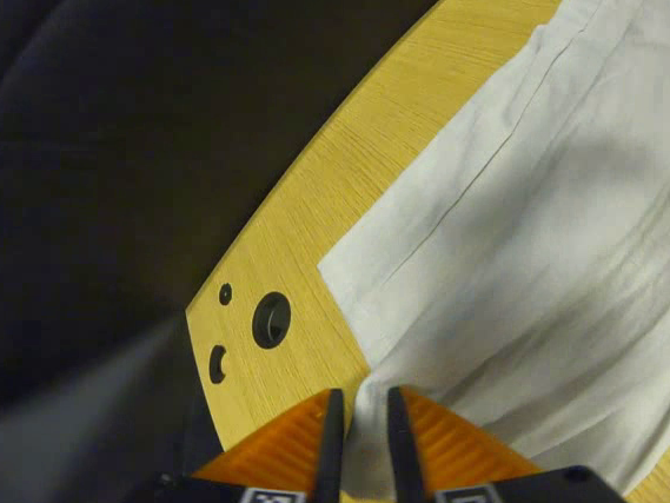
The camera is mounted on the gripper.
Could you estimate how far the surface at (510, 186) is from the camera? 0.197m.
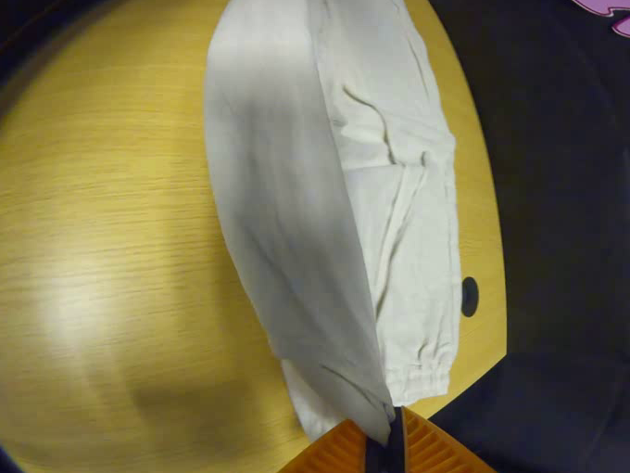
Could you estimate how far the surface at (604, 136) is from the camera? 0.223m.
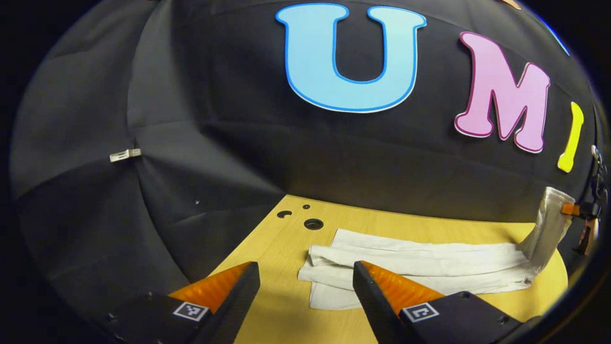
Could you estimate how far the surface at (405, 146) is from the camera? 0.434m.
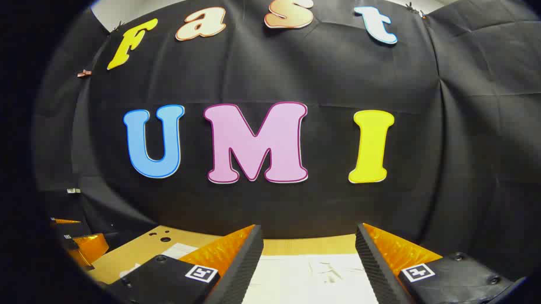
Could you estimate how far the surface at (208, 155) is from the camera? 0.631m.
